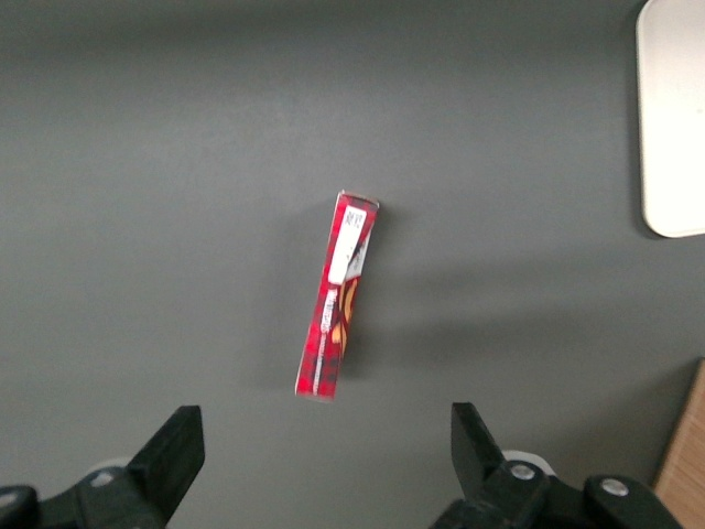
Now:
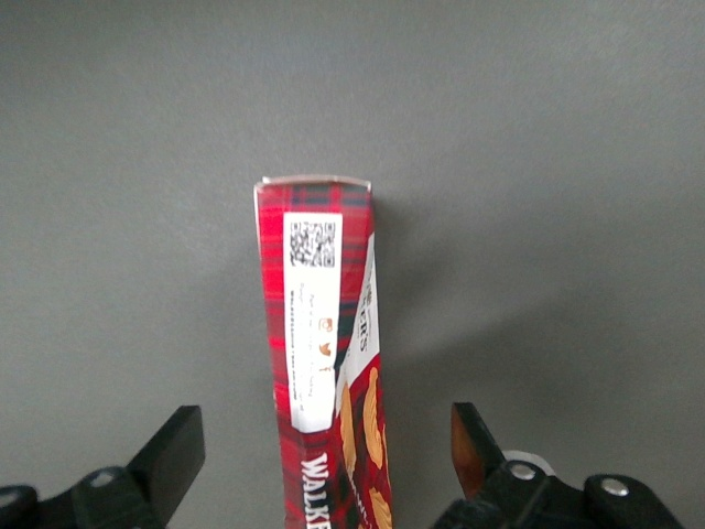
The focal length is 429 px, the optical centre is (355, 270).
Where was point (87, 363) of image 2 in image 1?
[219, 239]
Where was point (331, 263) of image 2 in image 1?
[358, 227]
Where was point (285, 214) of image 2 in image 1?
[347, 206]
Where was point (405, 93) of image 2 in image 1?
[407, 158]
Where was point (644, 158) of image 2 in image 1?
[505, 220]
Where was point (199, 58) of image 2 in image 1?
[317, 112]
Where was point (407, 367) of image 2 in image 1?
[370, 284]
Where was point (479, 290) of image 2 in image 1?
[414, 258]
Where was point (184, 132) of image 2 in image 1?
[300, 144]
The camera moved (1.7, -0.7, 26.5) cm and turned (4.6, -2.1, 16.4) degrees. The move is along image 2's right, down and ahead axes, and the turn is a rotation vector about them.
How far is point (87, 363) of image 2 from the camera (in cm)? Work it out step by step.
Same point in image 1: (219, 239)
Lens distortion: small
Without the rotation = (219, 239) rotated by (-4.6, 2.1, -16.4) degrees = (237, 310)
Parallax in x = 237 - 87 = 150 px
Pixels from centre = 237 - 355 = -118 px
Depth = (focal length * move right - pixels from centre * move ahead) / parallax = (429 * 1.7 - (-118) * 26.5) / 150 = (729.3 - (-3127)) / 150 = 3856.3 / 150 = 25.7 cm
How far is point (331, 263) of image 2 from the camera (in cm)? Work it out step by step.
Same point in image 1: (358, 227)
Lens distortion: small
Without the rotation = (358, 227) rotated by (-4.6, 2.1, -16.4) degrees = (366, 260)
Parallax in x = 366 - 331 = 35 px
Pixels from centre = 366 - 355 = 11 px
Depth = (focal length * move right - pixels from centre * move ahead) / parallax = (429 * 1.7 - 11 * 26.5) / 35 = (729.3 - 291.5) / 35 = 437.8 / 35 = 12.5 cm
